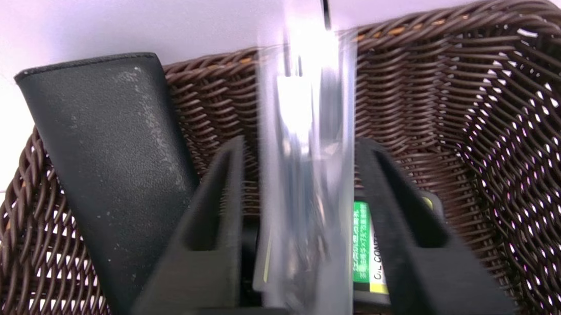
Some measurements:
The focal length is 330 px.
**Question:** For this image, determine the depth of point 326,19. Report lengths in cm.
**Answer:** 17.9cm

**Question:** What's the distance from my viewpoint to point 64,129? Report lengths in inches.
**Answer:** 6.3in

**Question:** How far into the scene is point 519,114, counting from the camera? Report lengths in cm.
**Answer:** 17.8cm

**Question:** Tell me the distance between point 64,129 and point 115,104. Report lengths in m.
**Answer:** 0.028m

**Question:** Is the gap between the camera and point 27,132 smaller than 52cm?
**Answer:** yes

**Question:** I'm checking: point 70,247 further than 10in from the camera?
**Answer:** no

